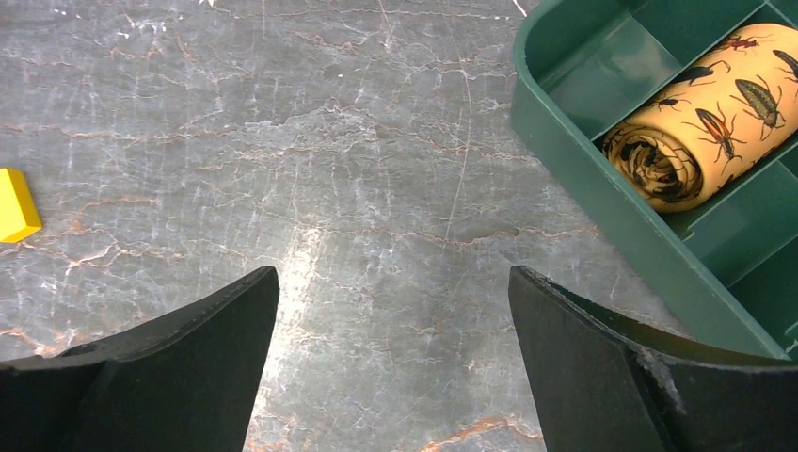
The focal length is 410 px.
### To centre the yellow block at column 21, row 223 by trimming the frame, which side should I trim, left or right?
right

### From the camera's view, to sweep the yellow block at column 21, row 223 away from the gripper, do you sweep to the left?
yes

